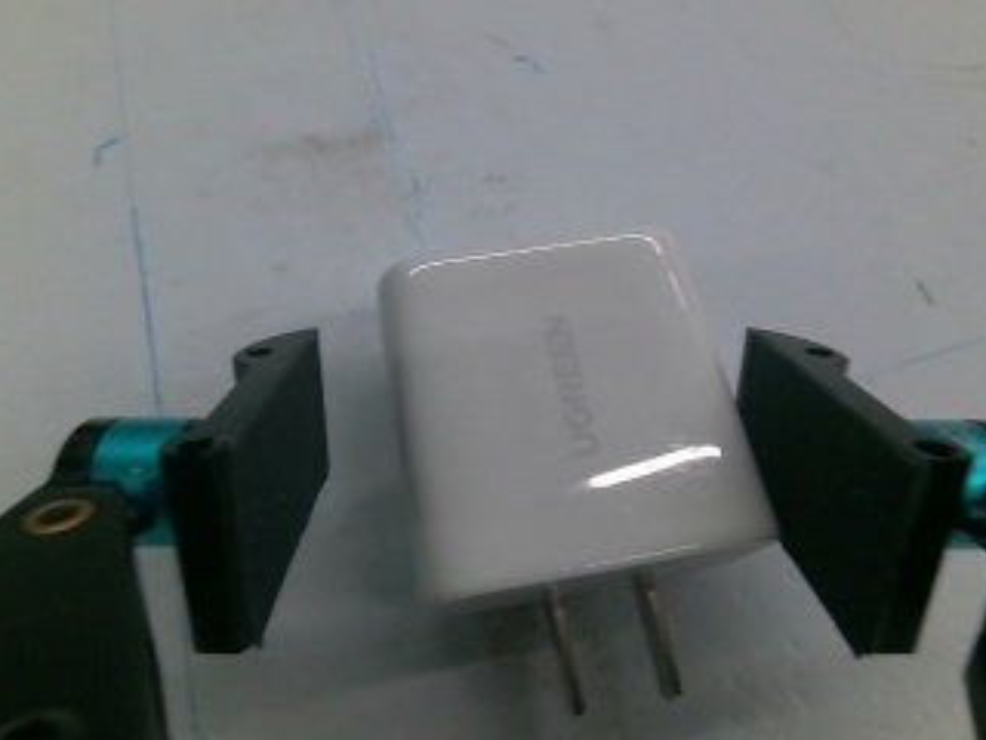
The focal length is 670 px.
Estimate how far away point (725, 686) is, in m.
0.099
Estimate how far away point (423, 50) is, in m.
0.154
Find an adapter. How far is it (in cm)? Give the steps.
Pixel: (577, 457)
Endpoints: (414, 497), (747, 448)
Apparent size = √((747 − 414)² + (497 − 448)²) = 337 px
Physical size ≈ 4.3 cm
Depth = focal length × physical size / apparent size = 670 × 4.3 / 337 = 8.5 cm
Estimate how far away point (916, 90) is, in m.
0.151
